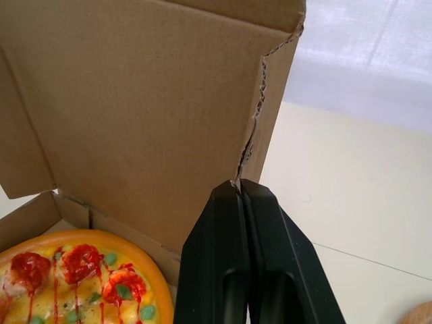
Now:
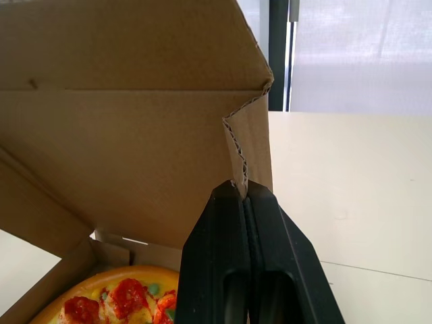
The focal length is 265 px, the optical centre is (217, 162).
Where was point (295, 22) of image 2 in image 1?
hidden
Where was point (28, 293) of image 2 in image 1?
out of view
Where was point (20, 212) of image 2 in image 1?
out of view
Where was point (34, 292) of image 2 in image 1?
out of view
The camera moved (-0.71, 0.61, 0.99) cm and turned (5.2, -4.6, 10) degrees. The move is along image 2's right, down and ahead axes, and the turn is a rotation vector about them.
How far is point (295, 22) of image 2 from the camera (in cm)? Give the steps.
In image 1: hidden, so can't triangulate
Estimated depth ≈ 64.8 cm
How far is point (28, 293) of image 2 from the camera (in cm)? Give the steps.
In image 1: out of view, so can't triangulate
Estimated depth ≈ 21.9 cm
